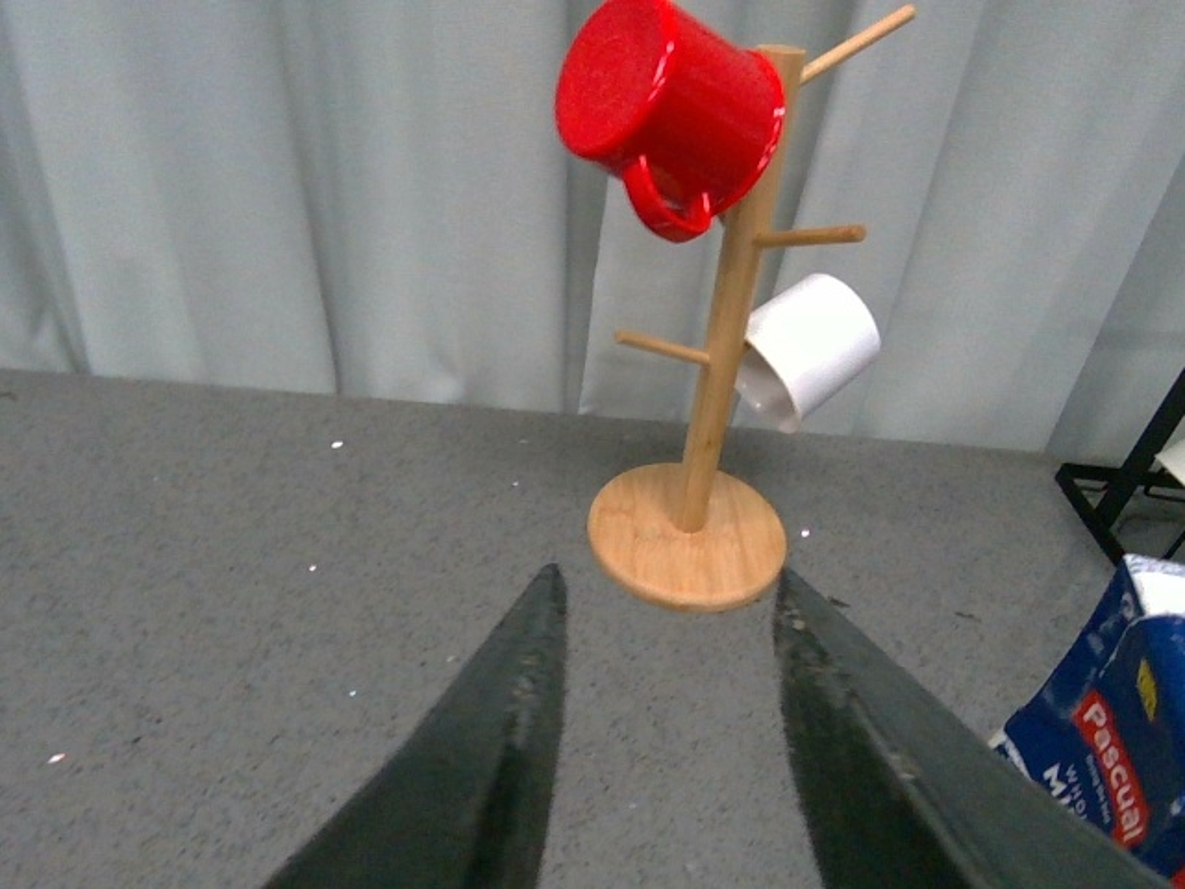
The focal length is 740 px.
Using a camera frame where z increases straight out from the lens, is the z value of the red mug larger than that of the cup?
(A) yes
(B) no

(B) no

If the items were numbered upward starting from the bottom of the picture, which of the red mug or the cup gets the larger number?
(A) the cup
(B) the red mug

(B) the red mug

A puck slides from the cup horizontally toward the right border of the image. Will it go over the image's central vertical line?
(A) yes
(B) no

(B) no

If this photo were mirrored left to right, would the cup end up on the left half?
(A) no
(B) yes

(B) yes

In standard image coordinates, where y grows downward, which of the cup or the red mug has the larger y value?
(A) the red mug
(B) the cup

(B) the cup

